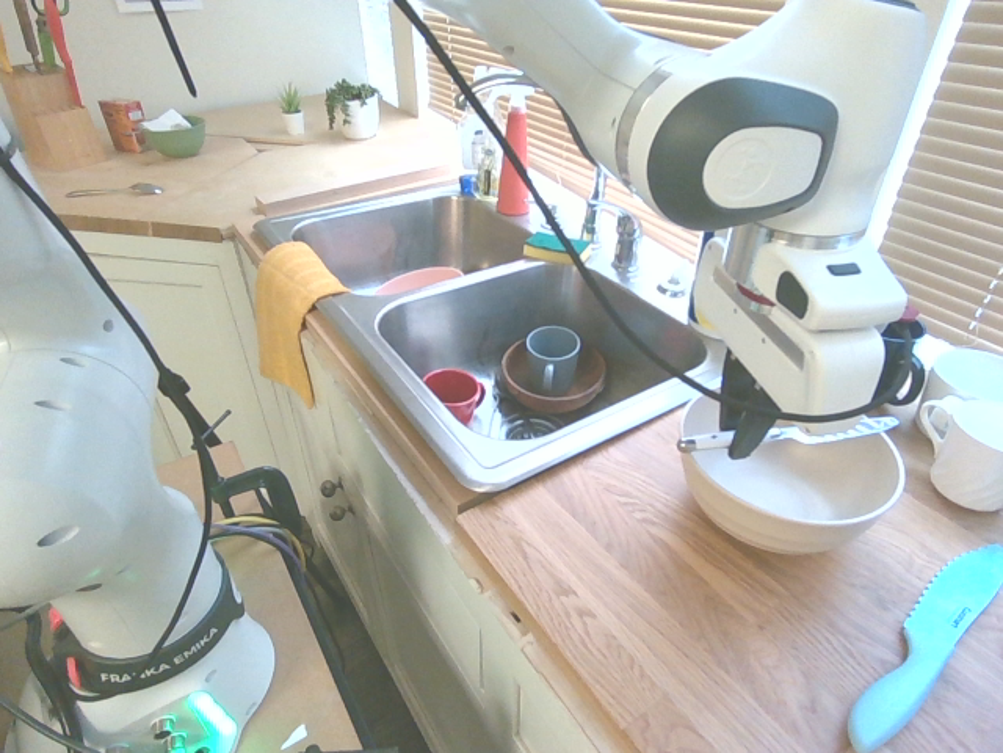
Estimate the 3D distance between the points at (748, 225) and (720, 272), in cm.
10.3
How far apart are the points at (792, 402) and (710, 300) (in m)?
0.134
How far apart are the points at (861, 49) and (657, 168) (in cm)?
12.3
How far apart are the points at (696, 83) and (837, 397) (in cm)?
21.3
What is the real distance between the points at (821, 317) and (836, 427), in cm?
8.2
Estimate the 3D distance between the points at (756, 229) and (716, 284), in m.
0.111
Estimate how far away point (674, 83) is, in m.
0.338
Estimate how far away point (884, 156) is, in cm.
36.8
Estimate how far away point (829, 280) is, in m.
0.382
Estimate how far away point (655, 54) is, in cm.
37.9
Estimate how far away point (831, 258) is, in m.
0.394
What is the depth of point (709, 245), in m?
0.525
